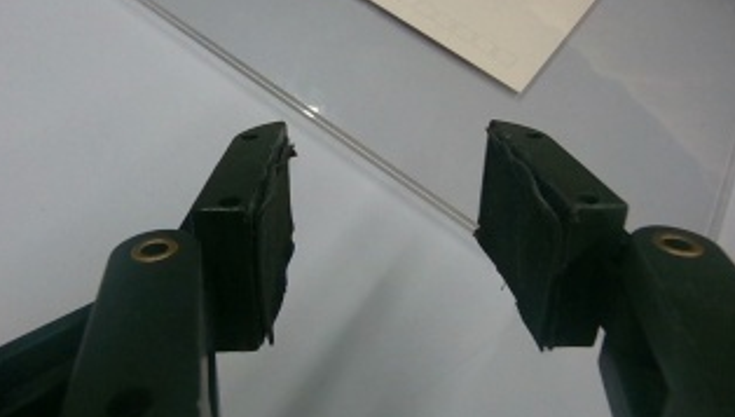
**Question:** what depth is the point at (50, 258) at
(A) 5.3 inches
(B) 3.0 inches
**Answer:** (A)

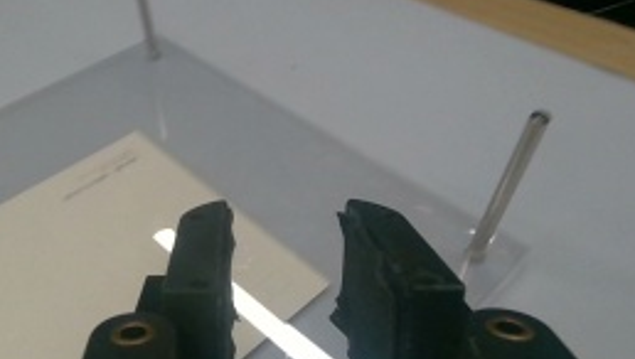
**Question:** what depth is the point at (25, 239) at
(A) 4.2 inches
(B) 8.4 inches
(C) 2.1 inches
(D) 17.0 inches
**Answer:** (B)

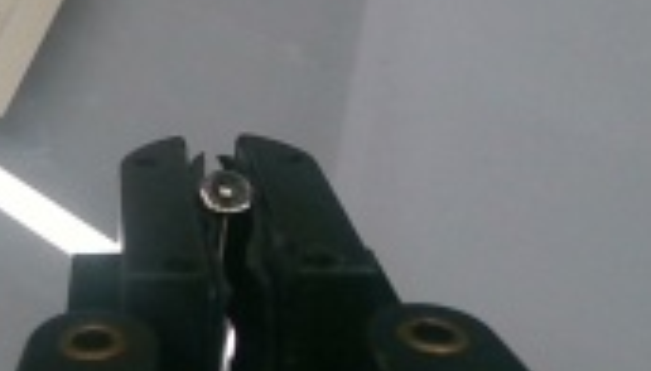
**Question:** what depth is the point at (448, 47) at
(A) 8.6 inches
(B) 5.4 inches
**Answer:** (A)

